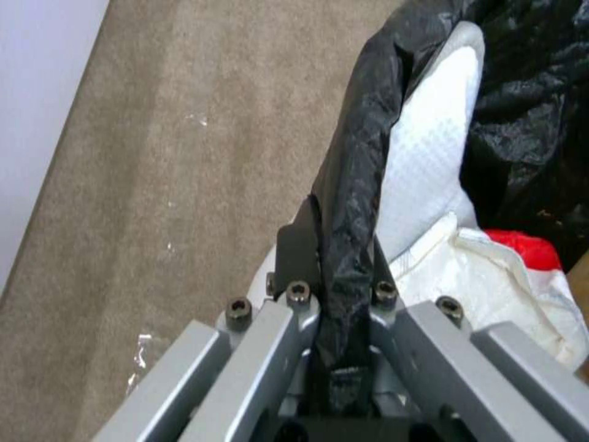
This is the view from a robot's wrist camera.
### I'm trying to figure out if the point at 108,208 or the point at 99,46 is closer to the camera. Which? Return JSON.
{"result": "point at 108,208"}

### Which is nearer to us in this shot, the point at 180,137 or the point at 243,26? Return JSON.
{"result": "point at 180,137"}

### Depth of the point at 216,286 from the viewer in centimeters? Return JSON.
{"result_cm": 51.9}

